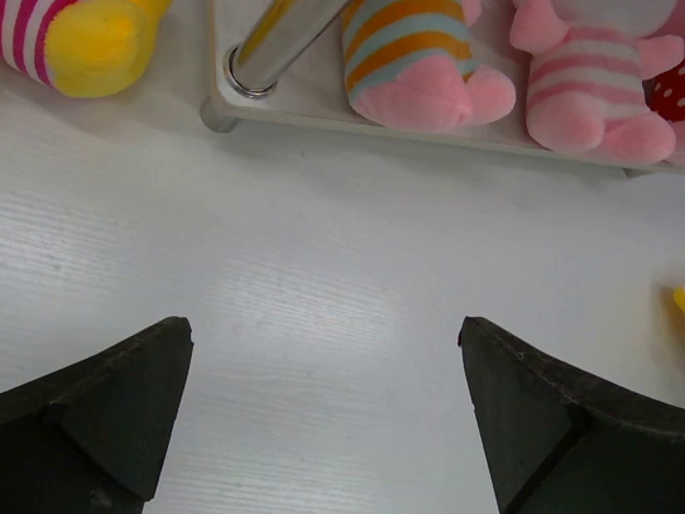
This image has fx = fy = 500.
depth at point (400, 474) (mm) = 365
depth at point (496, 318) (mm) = 427
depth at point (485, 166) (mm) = 439
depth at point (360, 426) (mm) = 353
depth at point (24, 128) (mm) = 271
